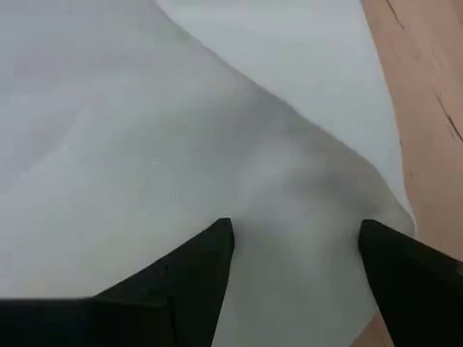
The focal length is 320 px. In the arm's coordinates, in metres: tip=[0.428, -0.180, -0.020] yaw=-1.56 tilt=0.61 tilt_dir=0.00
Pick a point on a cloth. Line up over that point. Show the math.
Cloth: at (147, 146)
Spot straight below the gripper: (295, 230)
Offset right in the picture ≈ -0.051 m
Offset up in the picture ≈ 0.028 m
Picture right, in the arm's axes = (cos(yaw), sin(yaw)) = (cos(-1.56), sin(-1.56)) = (0.011, -1.000)
Picture up, in the arm's axes = (-sin(yaw), cos(yaw)) = (1.000, 0.011)
Move = offset right · picture right + offset up · picture up = -0.051 · (0.011, -1.000) + 0.028 · (1.000, 0.011) = (0.027, 0.051) m
Goal = tip + move = (0.428, -0.180) + (0.027, 0.051) = (0.455, -0.129) m
Length of the move = √(0.027² + 0.051²) = 0.058 m
Lined up before the move (within 0.02 m)? 0.058 ≥ 0.02, so no
